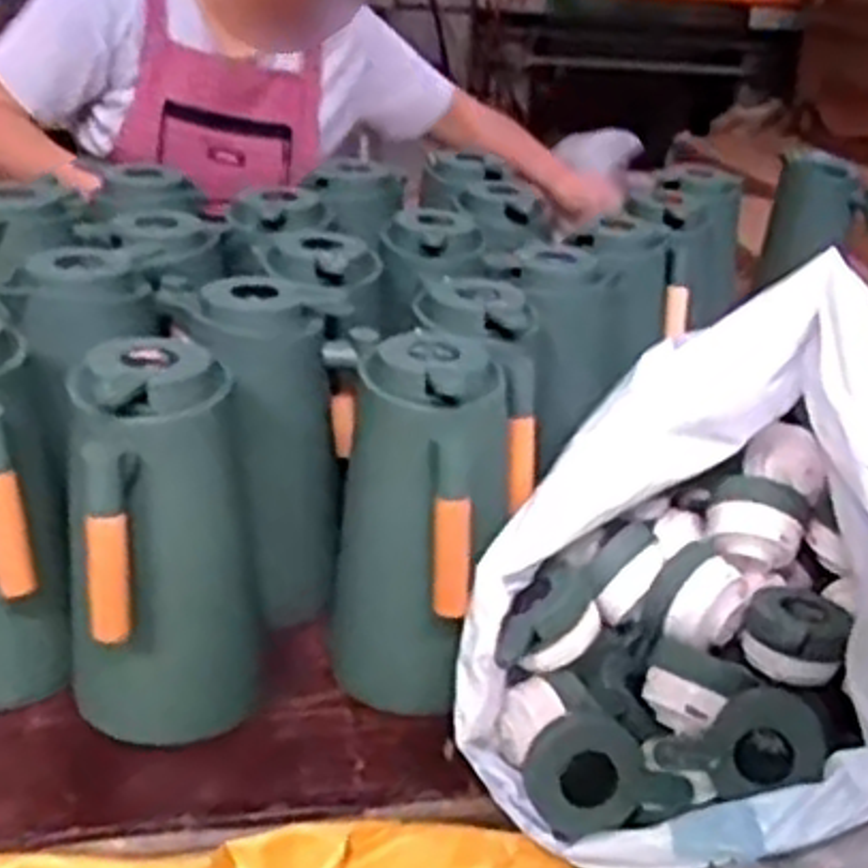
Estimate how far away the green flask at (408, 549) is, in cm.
85.5
